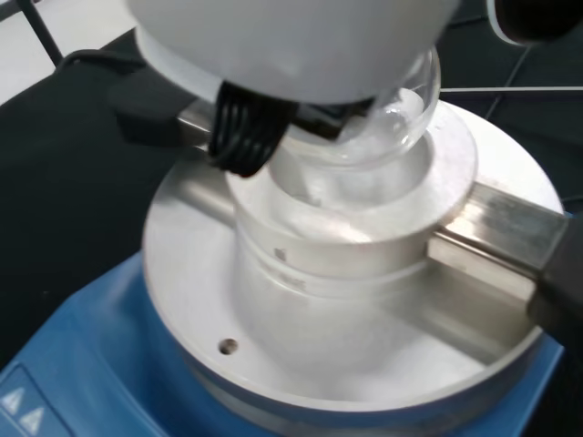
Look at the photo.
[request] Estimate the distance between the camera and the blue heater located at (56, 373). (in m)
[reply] 0.197
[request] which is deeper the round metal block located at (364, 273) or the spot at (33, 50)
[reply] spot at (33, 50)
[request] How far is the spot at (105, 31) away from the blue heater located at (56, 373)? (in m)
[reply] 1.959
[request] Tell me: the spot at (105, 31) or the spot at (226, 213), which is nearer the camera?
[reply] spot at (226, 213)
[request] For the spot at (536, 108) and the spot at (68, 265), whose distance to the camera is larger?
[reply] spot at (536, 108)
